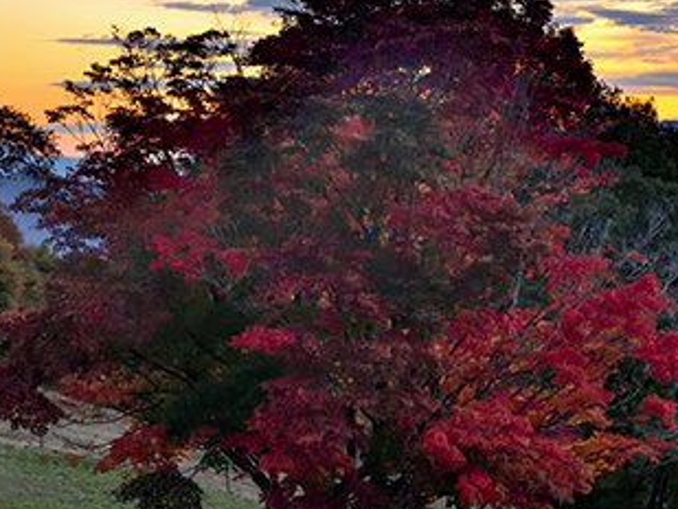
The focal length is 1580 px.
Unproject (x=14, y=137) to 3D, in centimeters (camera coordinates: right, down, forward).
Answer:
(-1492, -539, 7261)

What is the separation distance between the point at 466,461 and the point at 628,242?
108 ft

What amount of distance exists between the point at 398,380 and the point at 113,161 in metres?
7.70

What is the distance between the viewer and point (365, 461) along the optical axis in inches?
1176

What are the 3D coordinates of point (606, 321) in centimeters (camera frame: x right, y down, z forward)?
(491, 123, 2910)

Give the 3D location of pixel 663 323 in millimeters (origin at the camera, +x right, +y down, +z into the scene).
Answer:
(12016, 2558, 58756)

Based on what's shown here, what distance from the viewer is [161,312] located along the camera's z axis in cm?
2985

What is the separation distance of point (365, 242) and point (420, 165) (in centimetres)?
171

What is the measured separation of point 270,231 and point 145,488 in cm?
550

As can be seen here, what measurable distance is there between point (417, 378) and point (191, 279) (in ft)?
15.4

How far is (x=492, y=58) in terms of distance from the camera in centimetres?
2942

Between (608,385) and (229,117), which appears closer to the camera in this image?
(229,117)

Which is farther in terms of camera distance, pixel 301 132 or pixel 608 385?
pixel 608 385

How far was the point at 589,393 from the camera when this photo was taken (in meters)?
29.7

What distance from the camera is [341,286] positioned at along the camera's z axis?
27.5 m

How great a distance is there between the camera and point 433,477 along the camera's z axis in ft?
95.1

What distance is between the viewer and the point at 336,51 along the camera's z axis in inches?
1166

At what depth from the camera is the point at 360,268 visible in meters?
27.7

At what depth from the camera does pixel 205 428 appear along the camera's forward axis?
29.0 m

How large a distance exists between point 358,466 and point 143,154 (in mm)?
7414
